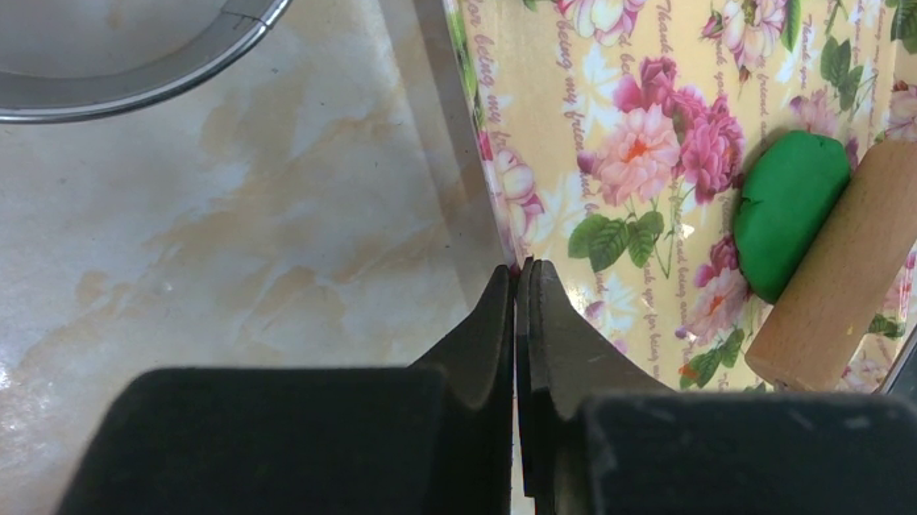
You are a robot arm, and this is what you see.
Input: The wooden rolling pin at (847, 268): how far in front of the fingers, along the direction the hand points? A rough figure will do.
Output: 3 centimeters forward.
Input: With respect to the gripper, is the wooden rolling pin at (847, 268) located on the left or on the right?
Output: My answer: right.
